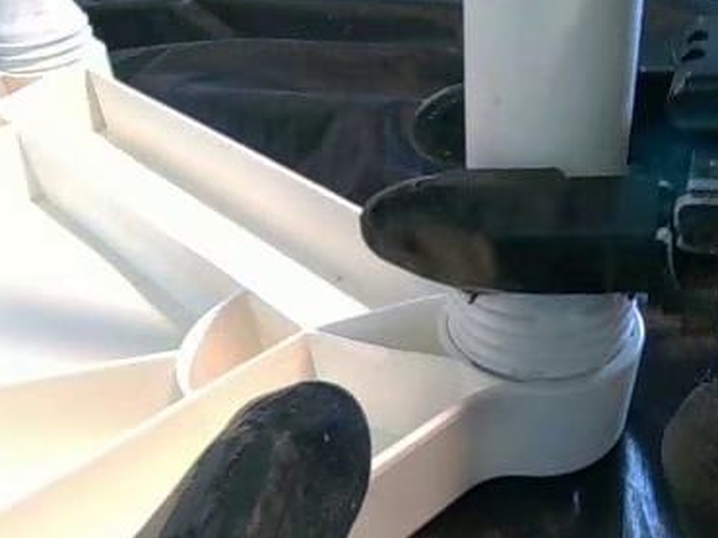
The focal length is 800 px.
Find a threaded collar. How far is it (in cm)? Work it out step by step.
Position in the image: (540, 331)
Endpoints: (441, 336), (621, 339)
Apparent size = sqrt((621 - 441)^2 + (339 - 336)^2) = 180 px
Actual size ≈ 4.3 cm
Distance from the camera = focal length * actual size / apparent size = 800 * 4.3 / 180 = 19.1 cm
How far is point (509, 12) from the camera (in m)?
0.14
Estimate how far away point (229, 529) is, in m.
0.07
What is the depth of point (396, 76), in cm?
36.7
